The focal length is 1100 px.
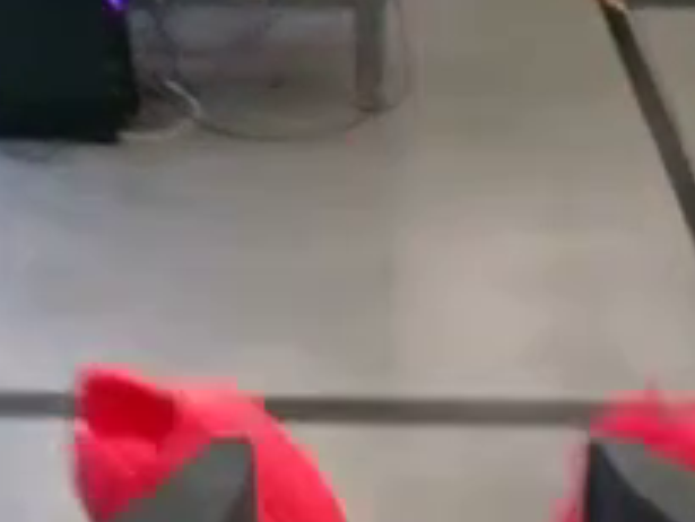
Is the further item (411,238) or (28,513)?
(411,238)

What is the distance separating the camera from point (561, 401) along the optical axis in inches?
81.66

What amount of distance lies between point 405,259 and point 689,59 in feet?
4.909

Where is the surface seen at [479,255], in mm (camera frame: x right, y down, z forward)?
(303, -10, 2531)

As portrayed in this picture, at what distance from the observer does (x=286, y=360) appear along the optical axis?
7.210ft

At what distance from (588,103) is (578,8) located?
2.633 ft

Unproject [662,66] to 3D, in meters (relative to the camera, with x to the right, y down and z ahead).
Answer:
(0.978, -0.602, 3.442)

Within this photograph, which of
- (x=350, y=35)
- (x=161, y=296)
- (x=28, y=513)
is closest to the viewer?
(x=28, y=513)

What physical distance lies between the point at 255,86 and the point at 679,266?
4.715 feet

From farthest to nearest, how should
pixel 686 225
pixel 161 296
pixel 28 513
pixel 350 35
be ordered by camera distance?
pixel 350 35
pixel 686 225
pixel 161 296
pixel 28 513

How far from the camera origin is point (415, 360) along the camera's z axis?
2.194m

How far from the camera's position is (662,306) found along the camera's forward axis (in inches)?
92.54

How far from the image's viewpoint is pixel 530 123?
309.9 centimetres

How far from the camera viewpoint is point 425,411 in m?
2.055

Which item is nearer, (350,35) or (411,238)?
(411,238)

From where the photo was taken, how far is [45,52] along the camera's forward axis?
2.953 metres

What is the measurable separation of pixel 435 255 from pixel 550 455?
2.303 ft

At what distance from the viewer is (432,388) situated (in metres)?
2.118

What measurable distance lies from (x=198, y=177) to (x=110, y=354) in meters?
0.745

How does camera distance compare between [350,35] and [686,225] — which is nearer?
[686,225]

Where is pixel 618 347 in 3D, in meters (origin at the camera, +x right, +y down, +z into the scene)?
(0.547, 0.175, 2.222)

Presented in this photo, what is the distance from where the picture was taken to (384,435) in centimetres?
199.8

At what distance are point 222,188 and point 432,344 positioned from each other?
0.829 m
